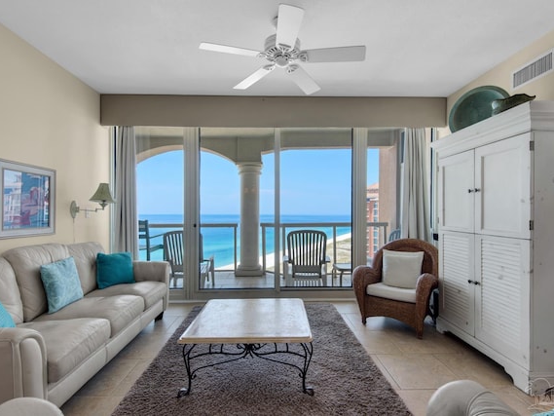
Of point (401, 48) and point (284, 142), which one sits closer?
point (401, 48)

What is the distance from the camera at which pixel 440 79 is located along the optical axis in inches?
145

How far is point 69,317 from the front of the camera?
241 centimetres

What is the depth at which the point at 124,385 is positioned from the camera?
7.53 feet

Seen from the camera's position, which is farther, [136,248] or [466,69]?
[136,248]

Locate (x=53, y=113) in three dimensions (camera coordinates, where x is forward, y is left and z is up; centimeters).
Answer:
(321, 227, 96)

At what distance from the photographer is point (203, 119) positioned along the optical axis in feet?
13.7

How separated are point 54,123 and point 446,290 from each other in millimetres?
4295

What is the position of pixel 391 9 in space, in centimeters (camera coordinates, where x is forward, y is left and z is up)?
(239, -86, 149)

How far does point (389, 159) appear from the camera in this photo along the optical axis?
4582mm

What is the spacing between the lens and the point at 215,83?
3.78 m

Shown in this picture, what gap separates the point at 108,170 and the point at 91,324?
2774 mm

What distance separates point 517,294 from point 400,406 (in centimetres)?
115

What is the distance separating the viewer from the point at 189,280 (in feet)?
14.4

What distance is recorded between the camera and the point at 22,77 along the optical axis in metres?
2.81

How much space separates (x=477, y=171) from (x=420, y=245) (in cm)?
120

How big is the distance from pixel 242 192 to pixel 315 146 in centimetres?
124

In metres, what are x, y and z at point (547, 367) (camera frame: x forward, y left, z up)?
(2.16, -1.83, -1.08)

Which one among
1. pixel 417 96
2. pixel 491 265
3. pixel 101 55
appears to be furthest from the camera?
pixel 417 96

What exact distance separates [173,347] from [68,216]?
6.22 ft

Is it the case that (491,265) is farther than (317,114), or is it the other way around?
(317,114)

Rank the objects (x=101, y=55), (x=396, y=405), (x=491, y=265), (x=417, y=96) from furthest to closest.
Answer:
(x=417, y=96) > (x=101, y=55) > (x=491, y=265) > (x=396, y=405)

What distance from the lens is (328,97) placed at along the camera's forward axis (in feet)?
13.9
